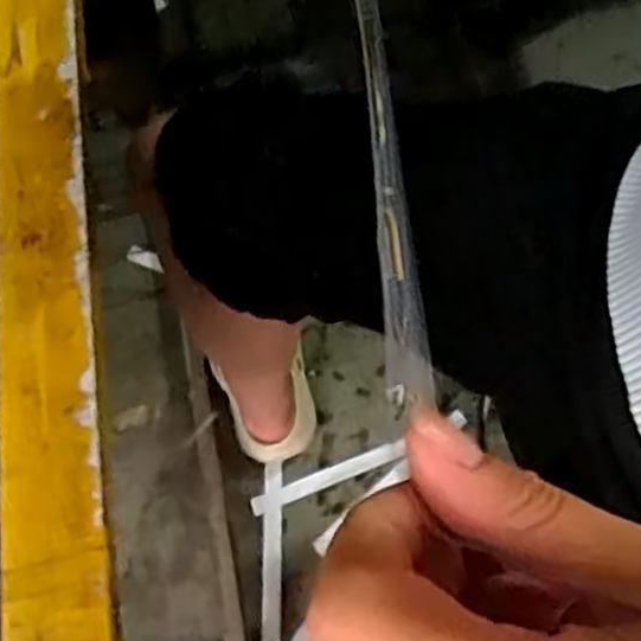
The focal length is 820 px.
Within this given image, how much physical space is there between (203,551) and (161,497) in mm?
79

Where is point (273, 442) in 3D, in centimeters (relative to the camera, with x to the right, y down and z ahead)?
(-5.1, 13.6, 97.8)

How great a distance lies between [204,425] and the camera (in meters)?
0.973

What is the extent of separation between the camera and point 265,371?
3.219 feet

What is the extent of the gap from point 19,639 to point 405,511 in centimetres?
14.0

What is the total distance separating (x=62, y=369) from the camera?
0.911 feet

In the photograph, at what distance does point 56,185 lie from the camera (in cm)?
30.1

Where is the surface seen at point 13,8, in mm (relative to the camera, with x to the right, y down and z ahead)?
(-121, -124, 323)

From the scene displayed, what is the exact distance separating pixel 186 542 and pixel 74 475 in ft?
2.372

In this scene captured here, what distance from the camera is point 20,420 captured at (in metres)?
0.272

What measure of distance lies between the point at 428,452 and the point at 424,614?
3.3cm

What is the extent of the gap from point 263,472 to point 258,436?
4.0 centimetres

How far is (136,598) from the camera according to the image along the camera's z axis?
3.169ft

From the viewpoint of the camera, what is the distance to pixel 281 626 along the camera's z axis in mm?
920

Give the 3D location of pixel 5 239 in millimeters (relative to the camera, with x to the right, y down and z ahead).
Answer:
(-108, -29, 294)

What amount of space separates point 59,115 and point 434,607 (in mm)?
235

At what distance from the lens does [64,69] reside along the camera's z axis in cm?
31.4

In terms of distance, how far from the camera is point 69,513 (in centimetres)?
26.2
